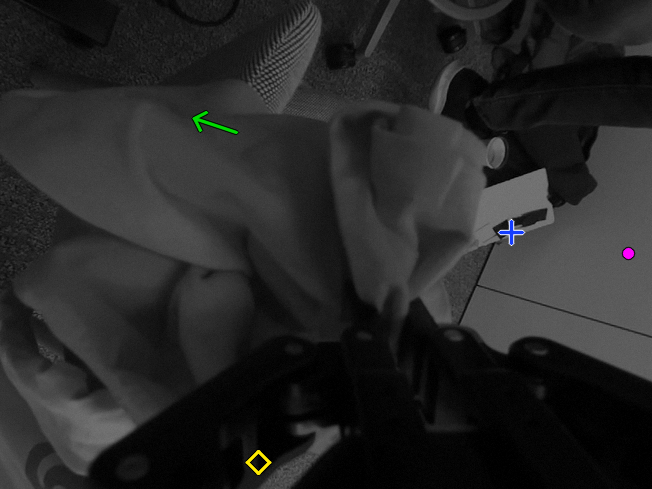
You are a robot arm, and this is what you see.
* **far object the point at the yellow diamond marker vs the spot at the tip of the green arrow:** the spot at the tip of the green arrow
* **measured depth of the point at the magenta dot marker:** 56.9 in
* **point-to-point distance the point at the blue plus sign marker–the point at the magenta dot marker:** 12.0 in
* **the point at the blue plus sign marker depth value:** 62.6 in
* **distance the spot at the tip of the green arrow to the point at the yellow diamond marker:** 4.5 in
